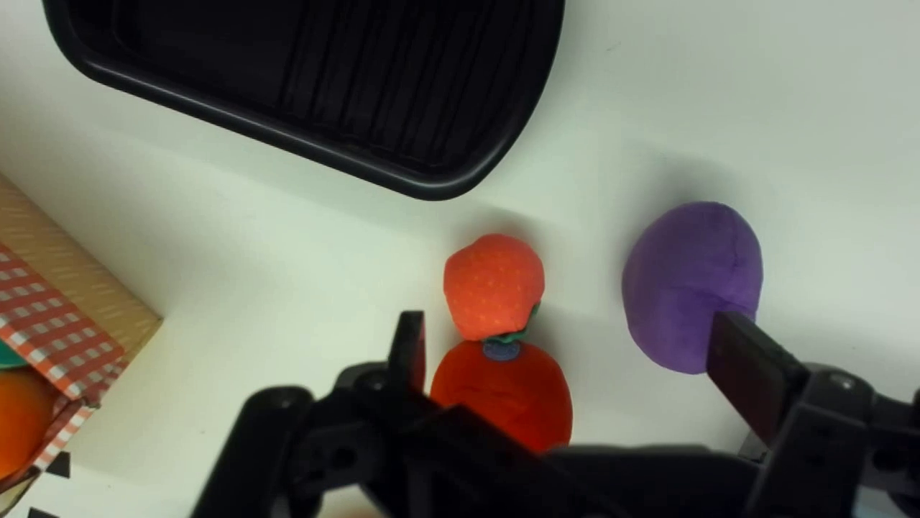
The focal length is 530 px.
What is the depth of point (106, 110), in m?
0.30
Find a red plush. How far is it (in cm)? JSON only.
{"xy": [512, 391], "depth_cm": 25.9}
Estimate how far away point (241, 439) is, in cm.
9.6
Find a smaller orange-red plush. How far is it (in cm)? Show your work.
Location: (494, 284)
Edges: (444, 297), (544, 273)
Size in the image = √((544 − 444)² + (297 − 273)²) = 103 px
Real size ≈ 5.5 cm
Depth = focal length × real size / size in the image = 530 × 5.5 / 103 = 28.3 cm
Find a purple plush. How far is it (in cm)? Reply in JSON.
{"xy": [687, 284], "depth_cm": 22.1}
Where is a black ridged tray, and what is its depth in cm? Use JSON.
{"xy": [431, 94], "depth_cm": 28.8}
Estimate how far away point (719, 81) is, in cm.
28.0
